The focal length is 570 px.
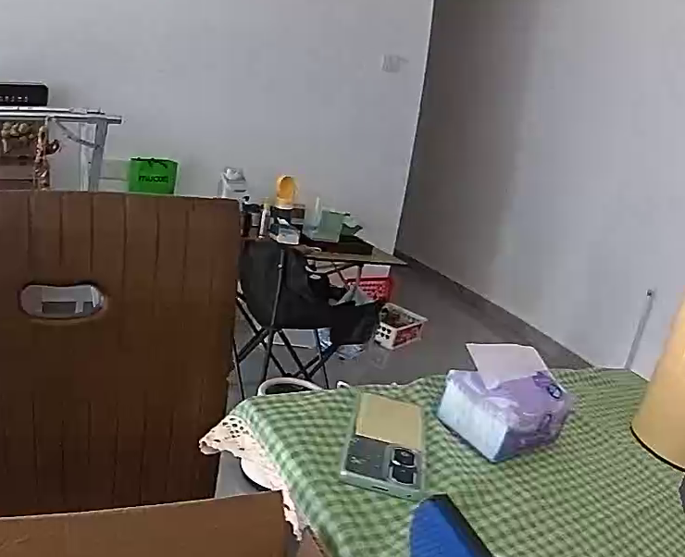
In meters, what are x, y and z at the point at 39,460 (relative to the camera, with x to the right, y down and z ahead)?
(-0.324, 0.198, 0.535)

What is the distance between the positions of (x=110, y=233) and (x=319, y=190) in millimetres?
2259

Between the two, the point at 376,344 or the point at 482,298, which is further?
the point at 482,298

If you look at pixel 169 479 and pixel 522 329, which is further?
pixel 522 329

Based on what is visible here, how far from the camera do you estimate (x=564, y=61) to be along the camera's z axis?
330.1 cm

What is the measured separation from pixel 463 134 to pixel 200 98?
7.724ft

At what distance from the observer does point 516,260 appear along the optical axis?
3713 millimetres

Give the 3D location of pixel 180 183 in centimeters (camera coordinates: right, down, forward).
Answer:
(-69.2, -42.3, 240.5)

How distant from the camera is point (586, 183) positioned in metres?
3.23

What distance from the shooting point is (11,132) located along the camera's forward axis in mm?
1523

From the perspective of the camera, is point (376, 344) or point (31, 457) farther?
point (376, 344)

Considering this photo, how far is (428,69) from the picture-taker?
4.36m

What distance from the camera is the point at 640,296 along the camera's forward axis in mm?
2912

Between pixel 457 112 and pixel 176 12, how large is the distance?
2517mm

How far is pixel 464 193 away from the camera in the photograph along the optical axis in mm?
4134

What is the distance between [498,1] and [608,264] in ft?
6.49

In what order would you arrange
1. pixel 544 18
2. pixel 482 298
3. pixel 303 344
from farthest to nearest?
pixel 482 298
pixel 544 18
pixel 303 344

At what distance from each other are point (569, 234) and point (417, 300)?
111.3 centimetres

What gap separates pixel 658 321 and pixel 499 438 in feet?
9.07

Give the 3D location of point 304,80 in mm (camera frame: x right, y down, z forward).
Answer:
(-139, -919, 2564)

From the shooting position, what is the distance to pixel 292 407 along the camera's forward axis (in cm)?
56.1

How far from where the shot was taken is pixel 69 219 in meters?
0.55

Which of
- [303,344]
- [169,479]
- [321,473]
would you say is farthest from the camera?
[303,344]
